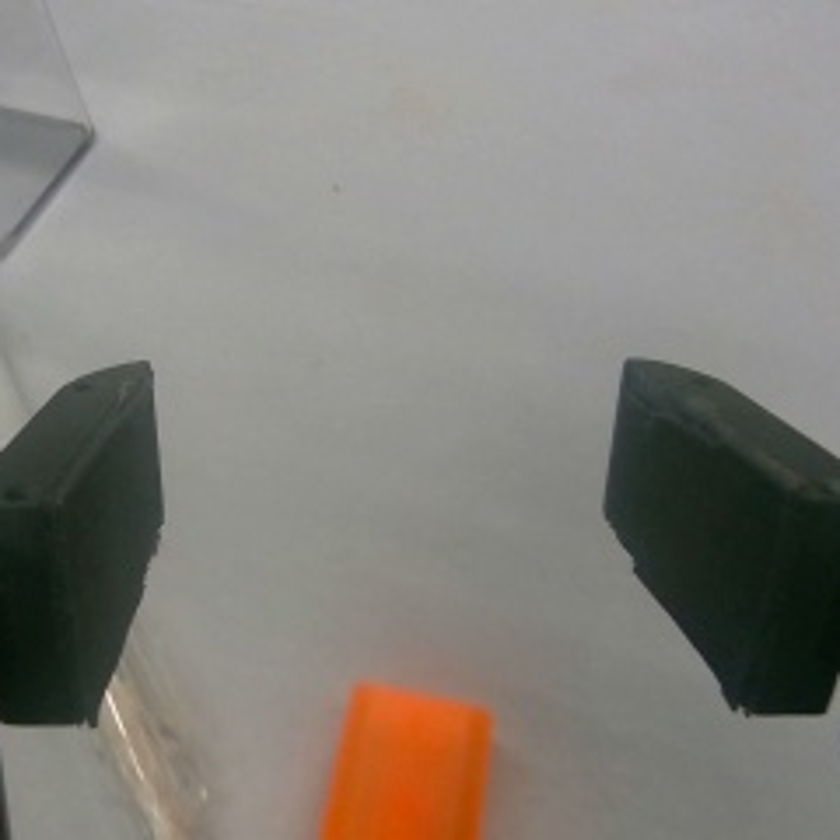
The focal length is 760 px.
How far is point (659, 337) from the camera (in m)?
0.179
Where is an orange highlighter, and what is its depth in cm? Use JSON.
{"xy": [418, 740], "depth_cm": 12.2}
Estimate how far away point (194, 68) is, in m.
0.244
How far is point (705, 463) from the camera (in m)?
0.083
